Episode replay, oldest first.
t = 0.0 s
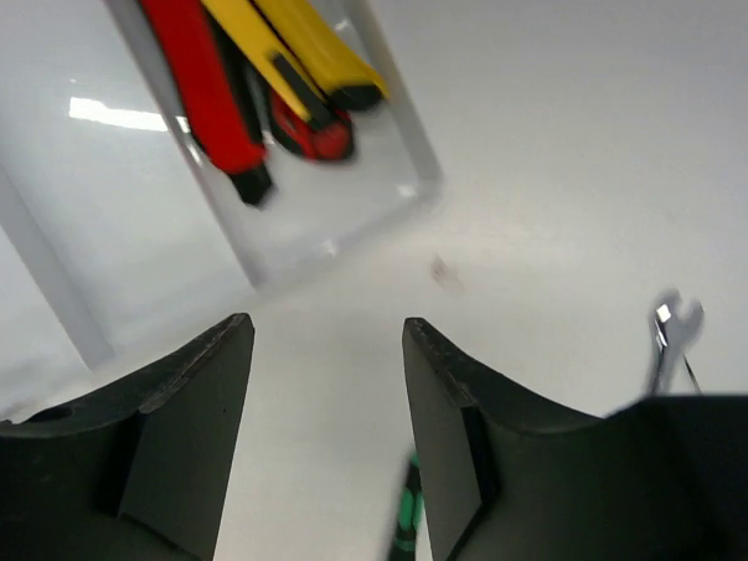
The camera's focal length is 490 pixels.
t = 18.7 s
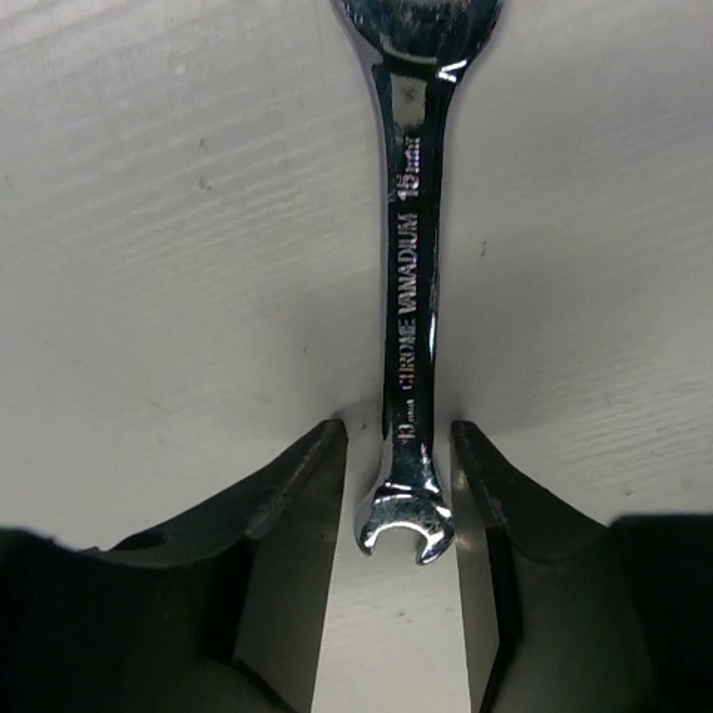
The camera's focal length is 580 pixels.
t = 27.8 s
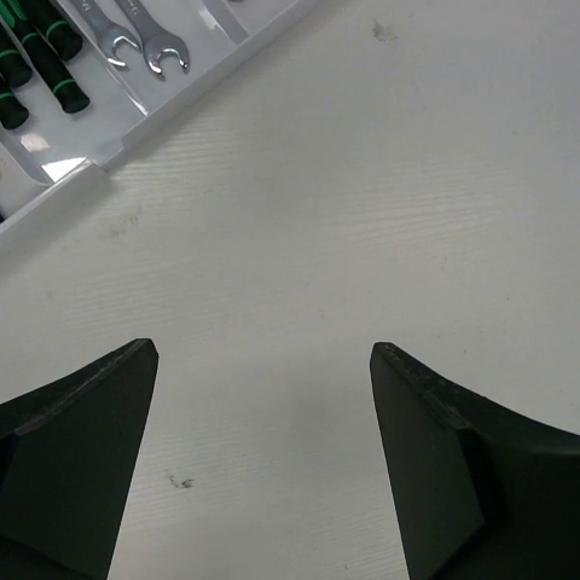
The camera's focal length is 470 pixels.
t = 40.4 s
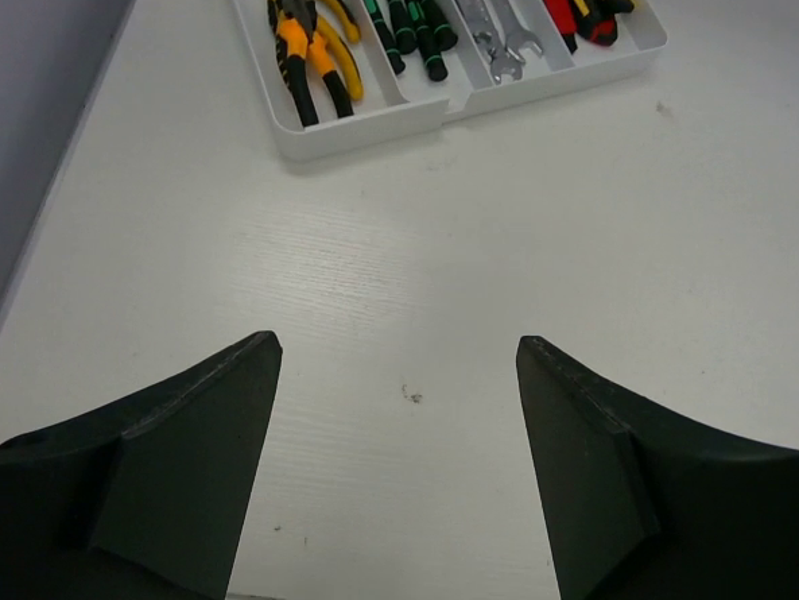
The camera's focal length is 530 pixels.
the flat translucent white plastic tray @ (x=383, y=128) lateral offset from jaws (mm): left by 23
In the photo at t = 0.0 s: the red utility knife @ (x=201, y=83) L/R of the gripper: left
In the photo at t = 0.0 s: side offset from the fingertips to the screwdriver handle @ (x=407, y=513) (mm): right by 41
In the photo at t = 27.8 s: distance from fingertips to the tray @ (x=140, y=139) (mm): 216
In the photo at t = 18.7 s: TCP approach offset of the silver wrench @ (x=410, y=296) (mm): 13
